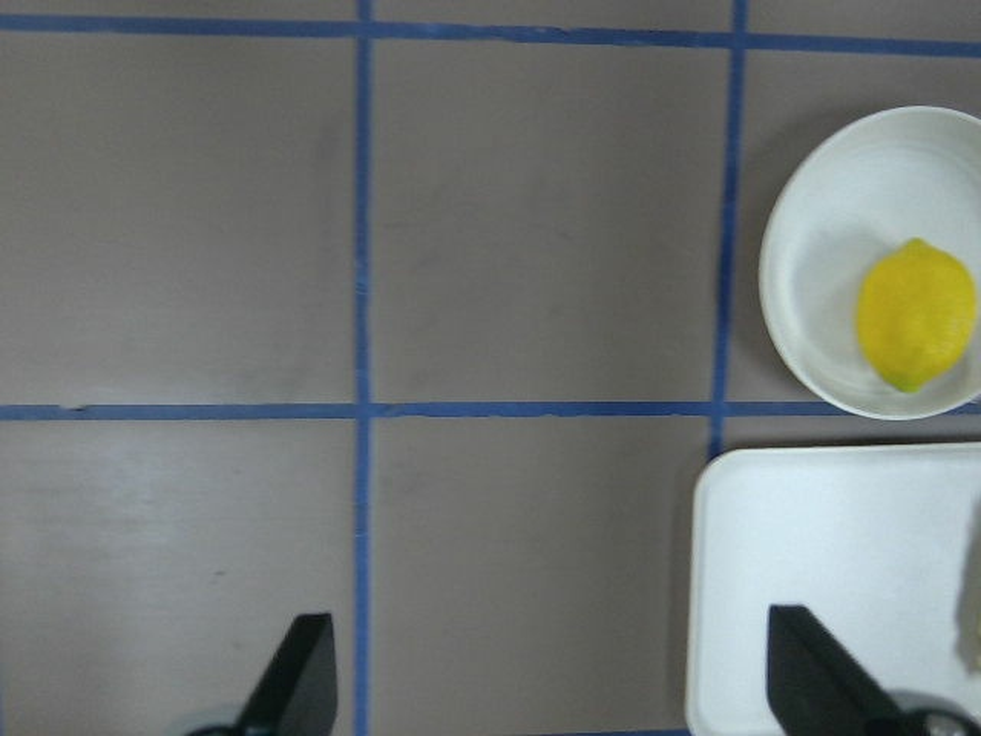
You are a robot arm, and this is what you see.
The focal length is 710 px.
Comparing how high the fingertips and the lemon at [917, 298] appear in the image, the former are lower.
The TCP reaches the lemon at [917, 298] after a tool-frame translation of 24.0cm right, 7.0cm up and 27.5cm forward.
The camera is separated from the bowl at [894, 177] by 46.6cm.
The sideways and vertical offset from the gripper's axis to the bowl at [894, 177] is 25.0cm right and 14.8cm up.
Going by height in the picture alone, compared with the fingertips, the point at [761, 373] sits higher.
